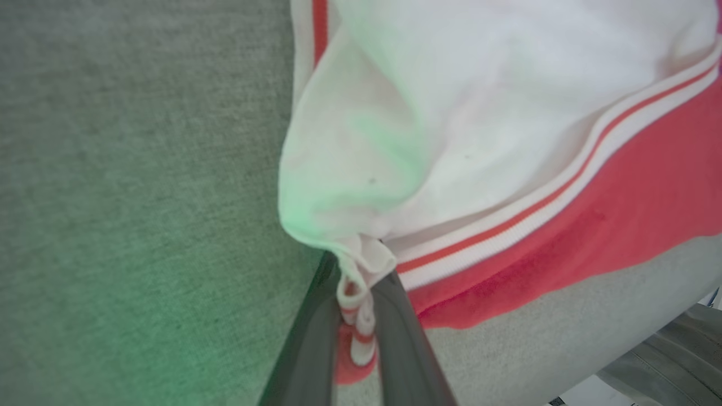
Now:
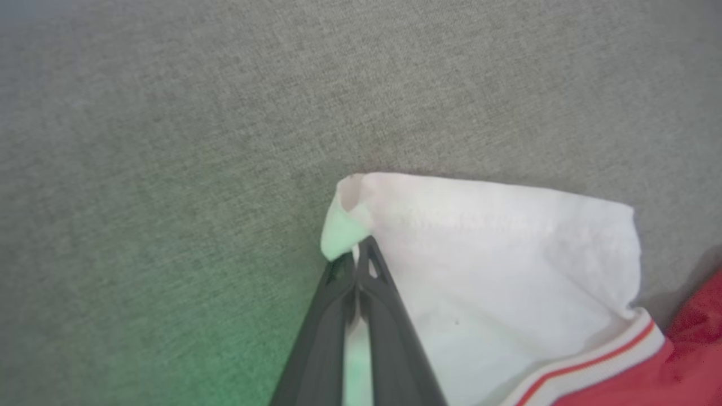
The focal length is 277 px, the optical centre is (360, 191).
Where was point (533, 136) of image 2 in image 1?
out of view
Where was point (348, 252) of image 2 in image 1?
moved
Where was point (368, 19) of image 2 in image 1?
out of view
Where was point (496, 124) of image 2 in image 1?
out of view
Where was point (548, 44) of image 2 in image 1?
out of view
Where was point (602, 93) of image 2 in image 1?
out of view
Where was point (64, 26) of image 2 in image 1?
out of view
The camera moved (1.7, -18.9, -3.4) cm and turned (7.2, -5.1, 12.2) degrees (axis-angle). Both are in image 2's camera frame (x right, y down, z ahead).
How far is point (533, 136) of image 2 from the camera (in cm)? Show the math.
Same point in image 1: out of view, so can't triangulate
Estimated depth ≈ 12.3 cm
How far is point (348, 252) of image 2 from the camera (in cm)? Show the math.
Same point in image 1: it moved, so can't triangulate
Estimated depth ≈ 8.9 cm
